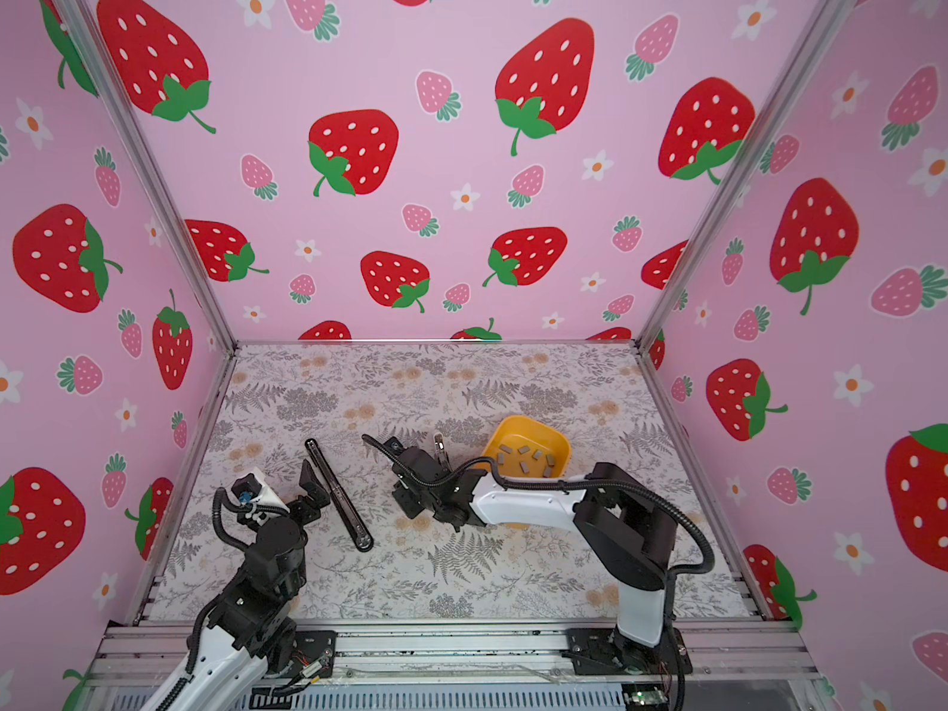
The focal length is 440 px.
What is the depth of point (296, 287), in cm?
113.4
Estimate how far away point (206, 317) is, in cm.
116.3
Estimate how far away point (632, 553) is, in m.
0.477
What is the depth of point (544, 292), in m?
1.144
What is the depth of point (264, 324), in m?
1.223
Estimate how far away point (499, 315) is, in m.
1.211
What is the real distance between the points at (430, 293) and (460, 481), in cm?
61.0
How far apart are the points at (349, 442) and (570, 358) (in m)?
0.649
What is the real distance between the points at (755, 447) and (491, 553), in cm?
56.9
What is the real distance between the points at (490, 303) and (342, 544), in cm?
71.2
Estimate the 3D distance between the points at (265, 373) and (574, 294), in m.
0.852
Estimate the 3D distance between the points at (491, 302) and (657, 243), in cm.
41.4
